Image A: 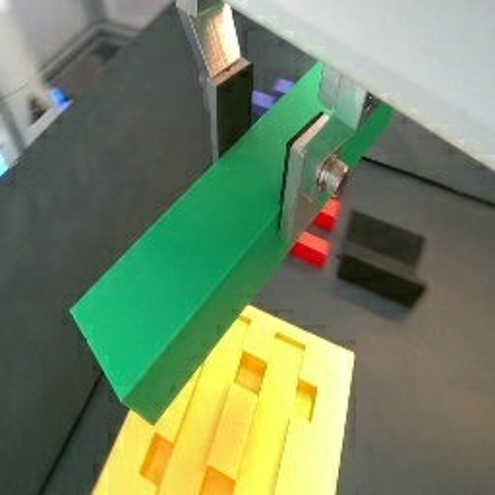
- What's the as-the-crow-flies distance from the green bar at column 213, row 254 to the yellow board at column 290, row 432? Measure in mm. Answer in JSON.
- {"answer_mm": 255}
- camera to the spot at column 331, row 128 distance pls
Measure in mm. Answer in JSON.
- {"answer_mm": 118}
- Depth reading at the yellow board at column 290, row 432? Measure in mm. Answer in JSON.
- {"answer_mm": 330}
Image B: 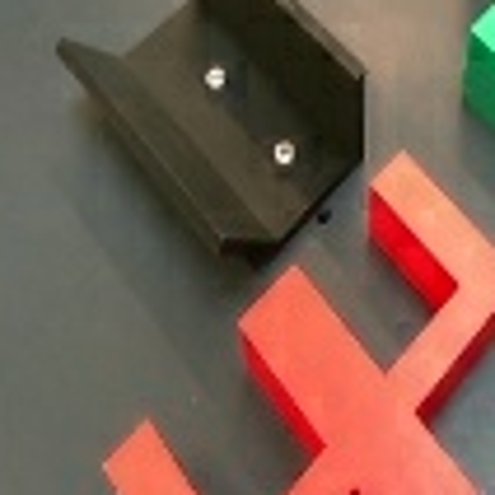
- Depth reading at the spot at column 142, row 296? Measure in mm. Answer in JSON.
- {"answer_mm": 333}
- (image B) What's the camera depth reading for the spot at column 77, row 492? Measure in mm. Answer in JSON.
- {"answer_mm": 301}
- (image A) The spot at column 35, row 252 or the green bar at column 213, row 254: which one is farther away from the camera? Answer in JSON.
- {"answer": "spot at column 35, row 252"}
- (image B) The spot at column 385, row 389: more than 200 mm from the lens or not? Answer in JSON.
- {"answer": true}
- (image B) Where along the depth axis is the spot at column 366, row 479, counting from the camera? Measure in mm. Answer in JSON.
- {"answer_mm": 257}
